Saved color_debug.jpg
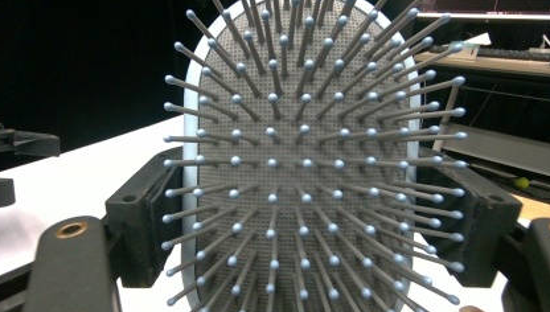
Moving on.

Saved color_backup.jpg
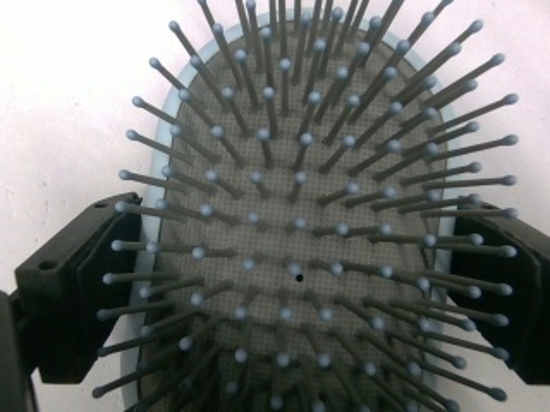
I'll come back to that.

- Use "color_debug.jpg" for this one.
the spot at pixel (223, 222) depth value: 8.9cm
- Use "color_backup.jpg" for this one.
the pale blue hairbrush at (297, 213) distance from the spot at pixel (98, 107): 6.5cm
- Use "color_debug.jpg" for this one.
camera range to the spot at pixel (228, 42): 9.3cm
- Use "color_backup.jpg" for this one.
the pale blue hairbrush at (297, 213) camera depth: 7.8cm
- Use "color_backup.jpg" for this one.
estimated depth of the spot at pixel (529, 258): 6.4cm
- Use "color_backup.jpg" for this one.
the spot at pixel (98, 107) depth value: 10.1cm
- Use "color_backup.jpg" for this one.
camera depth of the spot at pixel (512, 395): 10.4cm
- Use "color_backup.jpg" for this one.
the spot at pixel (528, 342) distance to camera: 6.4cm
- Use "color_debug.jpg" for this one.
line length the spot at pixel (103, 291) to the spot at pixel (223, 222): 4.4cm
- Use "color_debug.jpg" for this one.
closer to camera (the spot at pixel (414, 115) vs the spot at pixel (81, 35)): the spot at pixel (414, 115)
